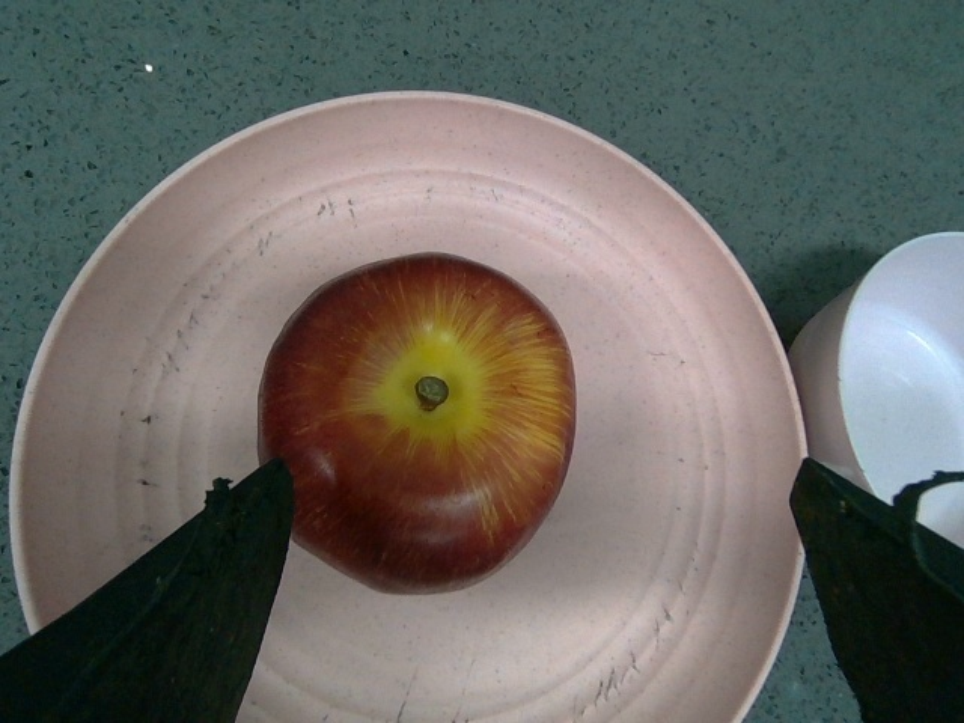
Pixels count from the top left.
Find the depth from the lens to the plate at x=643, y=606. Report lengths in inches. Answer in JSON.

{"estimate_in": 7.6}

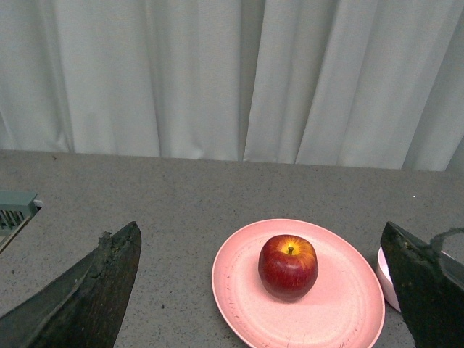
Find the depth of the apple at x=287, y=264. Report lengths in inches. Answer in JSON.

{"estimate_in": 13.8}

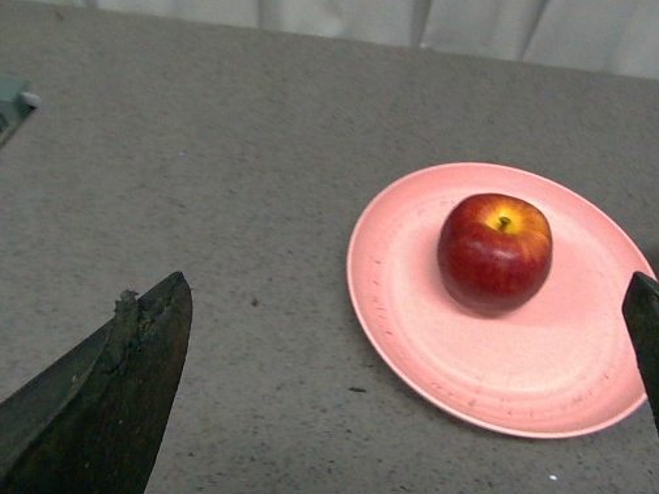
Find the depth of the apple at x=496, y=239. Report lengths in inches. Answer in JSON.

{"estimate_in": 13.1}

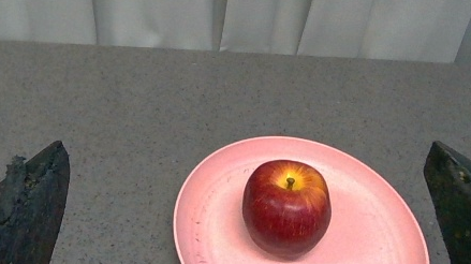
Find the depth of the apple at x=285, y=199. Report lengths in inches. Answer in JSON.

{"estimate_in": 13.9}

